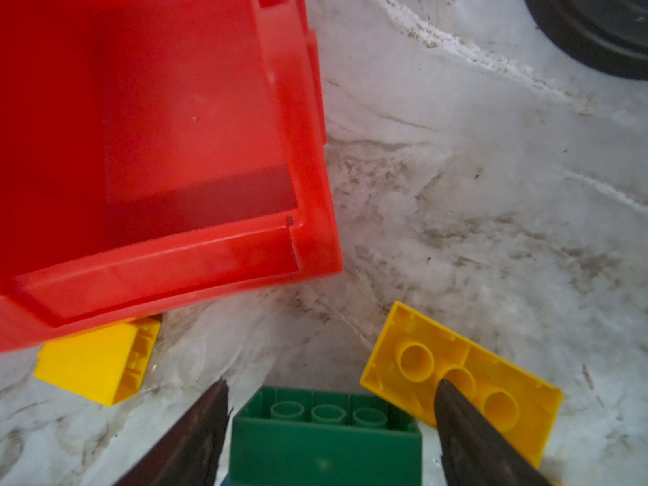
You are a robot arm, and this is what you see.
**Is point (365,153) further back in the scene than point (76,266)?**
yes

**How far is point (418,124) from point (565,452)?**
about 14.7 centimetres

**What's the distance from my viewpoint to point (545,412)?**
about 9.3 centimetres

**Estimate how far from the lens point (273,224) is.**
about 8.8 centimetres

**From where this photo was taken, how far away is point (418,124)?**
about 13.3 centimetres

**Camera-to-point (335,371) range?**
about 12.2 centimetres

